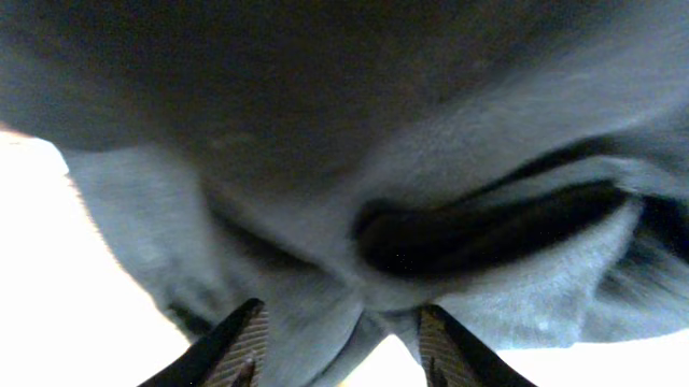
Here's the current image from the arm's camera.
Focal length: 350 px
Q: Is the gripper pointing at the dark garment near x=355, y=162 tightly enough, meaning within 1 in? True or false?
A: false
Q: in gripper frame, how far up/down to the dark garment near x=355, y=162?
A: 1.5 in up
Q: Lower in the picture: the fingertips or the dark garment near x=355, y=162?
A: the fingertips
